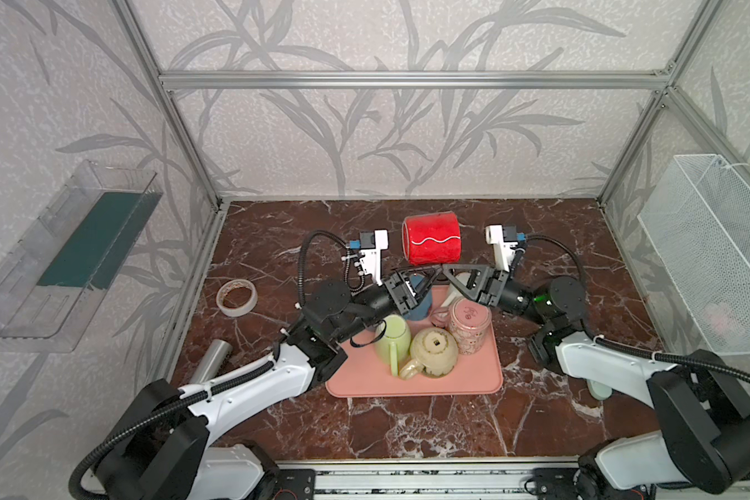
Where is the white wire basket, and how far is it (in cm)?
(739, 275), 65.1 cm
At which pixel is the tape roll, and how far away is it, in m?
(245, 309), 0.984 m
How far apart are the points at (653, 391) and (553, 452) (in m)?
0.416
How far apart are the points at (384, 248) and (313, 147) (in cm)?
57.6
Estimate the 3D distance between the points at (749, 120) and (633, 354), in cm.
58.7
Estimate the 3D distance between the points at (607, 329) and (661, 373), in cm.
53.9
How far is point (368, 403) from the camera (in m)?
0.860
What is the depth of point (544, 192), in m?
1.281
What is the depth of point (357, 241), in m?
0.674
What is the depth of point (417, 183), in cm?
125.1
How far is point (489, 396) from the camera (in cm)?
87.1
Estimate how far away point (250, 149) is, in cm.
114.6
